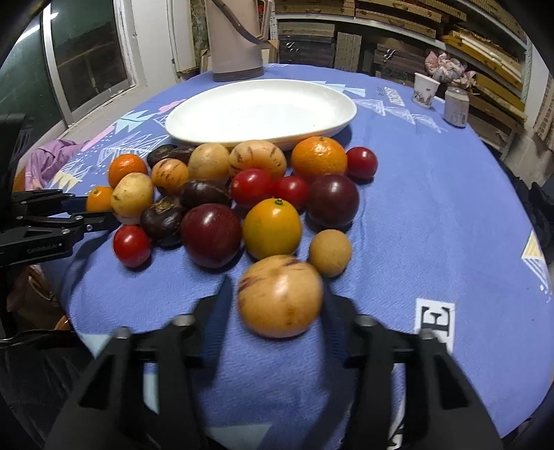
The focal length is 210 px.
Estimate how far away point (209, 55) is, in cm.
120.4
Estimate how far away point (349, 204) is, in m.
0.133
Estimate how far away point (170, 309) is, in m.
0.116
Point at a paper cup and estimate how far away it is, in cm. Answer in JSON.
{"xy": [426, 86], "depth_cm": 33.4}
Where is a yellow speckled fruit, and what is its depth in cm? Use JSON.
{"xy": [272, 228], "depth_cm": 11.7}
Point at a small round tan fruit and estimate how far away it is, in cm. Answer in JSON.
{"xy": [279, 289], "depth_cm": 9.1}
